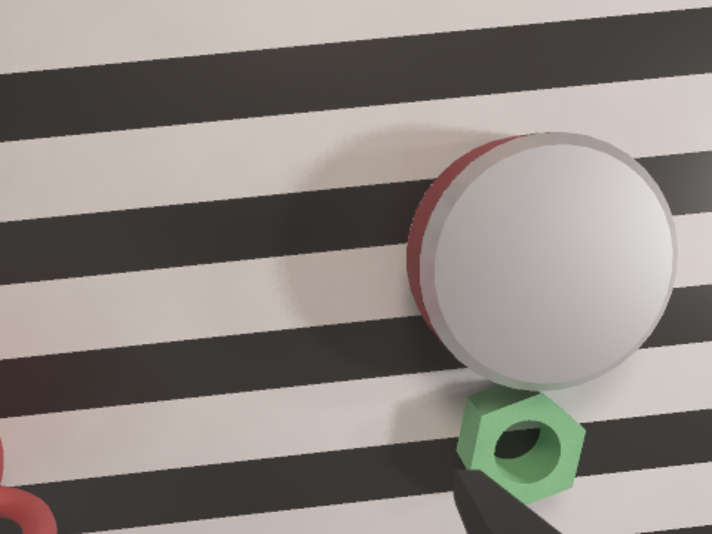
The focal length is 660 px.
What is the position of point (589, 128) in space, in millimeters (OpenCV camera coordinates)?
(84, -50, 244)

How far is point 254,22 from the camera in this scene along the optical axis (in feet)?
0.749

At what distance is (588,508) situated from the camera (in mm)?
267

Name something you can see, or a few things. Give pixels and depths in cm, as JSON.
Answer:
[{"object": "nut", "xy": [537, 463], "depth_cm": 25.1}, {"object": "can", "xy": [543, 258], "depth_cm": 21.3}]

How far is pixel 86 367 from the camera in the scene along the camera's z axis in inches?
9.48

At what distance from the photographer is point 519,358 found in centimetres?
21.8

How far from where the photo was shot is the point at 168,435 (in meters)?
0.247

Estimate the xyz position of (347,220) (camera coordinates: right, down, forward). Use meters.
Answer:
(-0.003, -0.017, 0.241)

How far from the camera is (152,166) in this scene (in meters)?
0.232

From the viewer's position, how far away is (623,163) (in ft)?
0.692

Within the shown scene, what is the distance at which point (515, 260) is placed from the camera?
0.698ft
